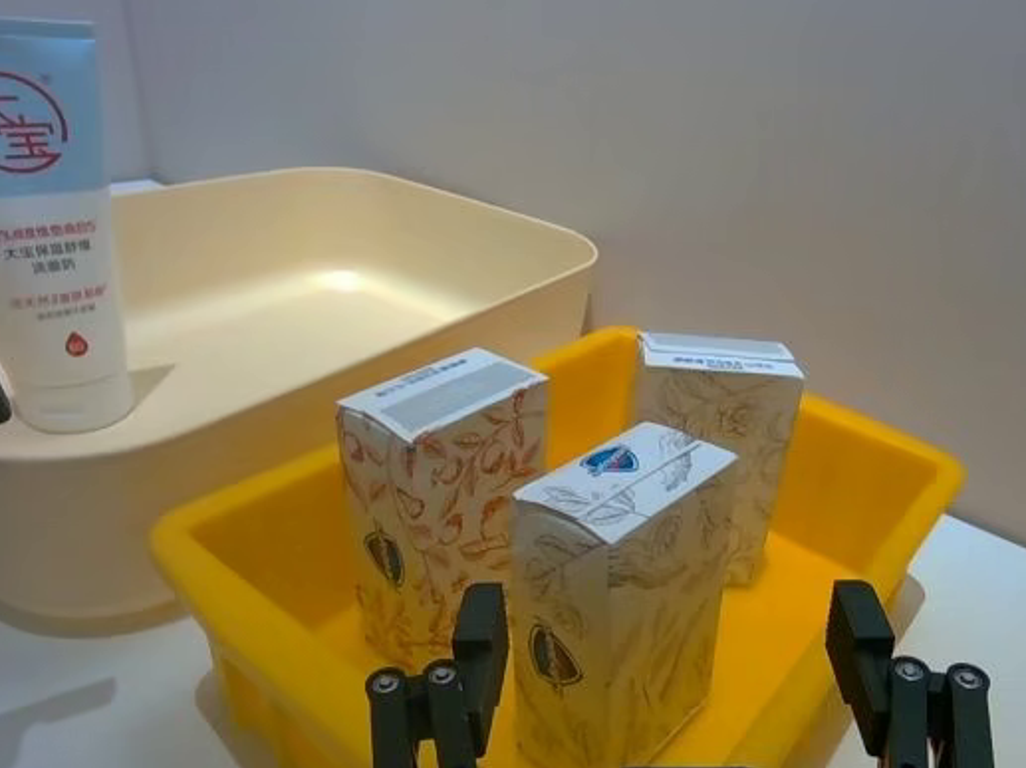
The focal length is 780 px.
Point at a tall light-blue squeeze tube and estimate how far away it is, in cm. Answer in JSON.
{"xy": [54, 217], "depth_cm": 33.1}
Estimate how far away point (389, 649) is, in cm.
27.3
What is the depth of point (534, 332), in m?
0.42
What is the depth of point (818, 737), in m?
0.28
